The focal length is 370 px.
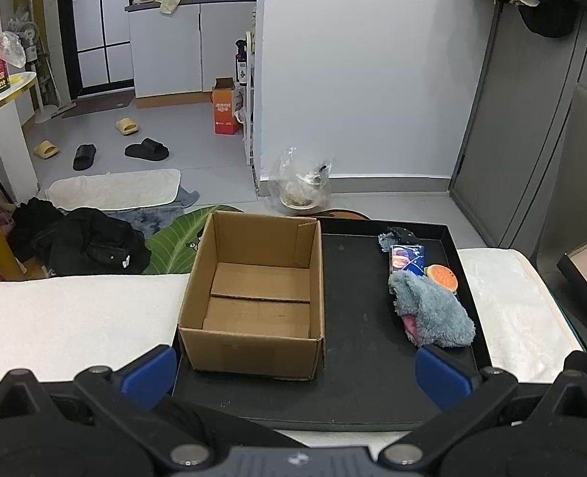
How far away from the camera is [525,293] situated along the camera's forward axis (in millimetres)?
525

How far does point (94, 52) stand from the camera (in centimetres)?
237.7

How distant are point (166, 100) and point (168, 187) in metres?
1.13

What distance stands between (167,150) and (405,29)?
126.6 cm

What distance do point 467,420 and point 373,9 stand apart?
137.3 cm

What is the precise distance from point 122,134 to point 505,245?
83.49 inches

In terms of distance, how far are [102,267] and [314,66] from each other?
1.00m

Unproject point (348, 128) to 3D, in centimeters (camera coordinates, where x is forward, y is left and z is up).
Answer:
(141.3, -21.9, 44.3)

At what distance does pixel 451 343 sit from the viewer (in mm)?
444

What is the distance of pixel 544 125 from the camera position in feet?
3.28

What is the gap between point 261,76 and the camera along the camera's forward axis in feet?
4.02

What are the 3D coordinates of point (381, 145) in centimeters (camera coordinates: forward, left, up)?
(148.3, -37.0, 39.9)

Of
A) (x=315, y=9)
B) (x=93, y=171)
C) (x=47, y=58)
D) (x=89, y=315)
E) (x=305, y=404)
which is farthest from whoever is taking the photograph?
(x=47, y=58)

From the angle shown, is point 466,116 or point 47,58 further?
point 47,58

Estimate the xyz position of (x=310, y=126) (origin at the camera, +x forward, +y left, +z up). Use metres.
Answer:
(1.384, -0.068, 0.438)

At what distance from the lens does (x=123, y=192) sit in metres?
1.50

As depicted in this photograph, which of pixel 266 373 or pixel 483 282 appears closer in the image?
pixel 266 373

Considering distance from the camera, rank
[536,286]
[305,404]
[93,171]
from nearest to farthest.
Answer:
[305,404] → [536,286] → [93,171]

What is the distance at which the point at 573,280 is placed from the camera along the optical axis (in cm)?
51.3

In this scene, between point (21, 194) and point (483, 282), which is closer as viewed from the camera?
point (483, 282)

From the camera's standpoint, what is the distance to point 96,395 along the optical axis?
74mm

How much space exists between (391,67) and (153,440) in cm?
144.8

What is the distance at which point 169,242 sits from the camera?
1270 millimetres
